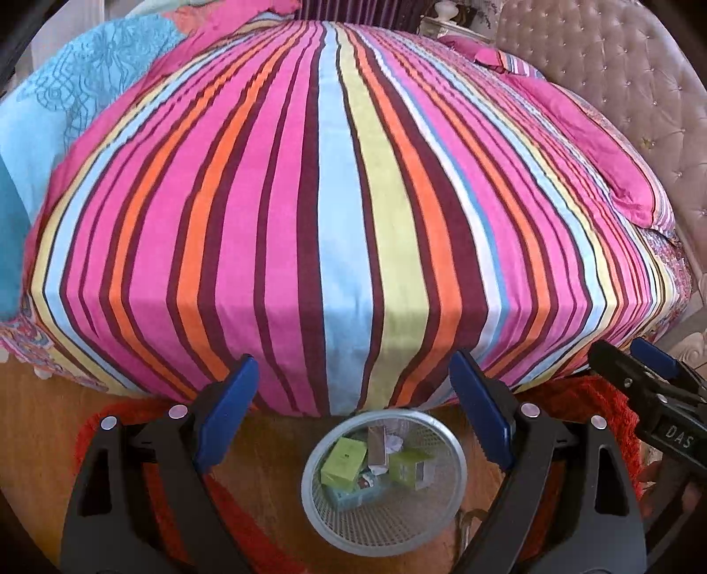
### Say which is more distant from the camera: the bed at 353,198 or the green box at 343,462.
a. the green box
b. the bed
a

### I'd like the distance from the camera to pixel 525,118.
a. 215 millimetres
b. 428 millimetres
b

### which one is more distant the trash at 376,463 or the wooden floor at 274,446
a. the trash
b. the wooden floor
b

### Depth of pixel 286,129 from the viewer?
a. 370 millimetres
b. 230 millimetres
b

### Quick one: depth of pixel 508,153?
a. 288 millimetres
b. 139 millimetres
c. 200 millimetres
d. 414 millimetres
a

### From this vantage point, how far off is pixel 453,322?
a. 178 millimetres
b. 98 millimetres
a

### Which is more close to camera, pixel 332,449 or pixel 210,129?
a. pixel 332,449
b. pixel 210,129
b

